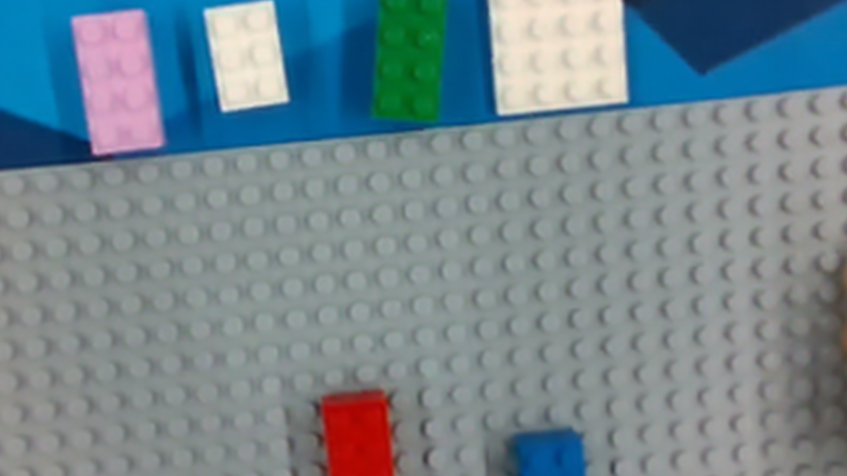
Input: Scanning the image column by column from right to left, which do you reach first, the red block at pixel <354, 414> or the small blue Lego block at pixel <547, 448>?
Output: the small blue Lego block
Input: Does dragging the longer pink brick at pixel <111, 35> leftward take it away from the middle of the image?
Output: yes
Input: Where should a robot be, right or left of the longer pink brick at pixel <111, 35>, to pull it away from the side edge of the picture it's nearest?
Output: right
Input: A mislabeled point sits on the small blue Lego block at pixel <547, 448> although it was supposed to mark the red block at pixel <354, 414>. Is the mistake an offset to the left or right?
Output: right
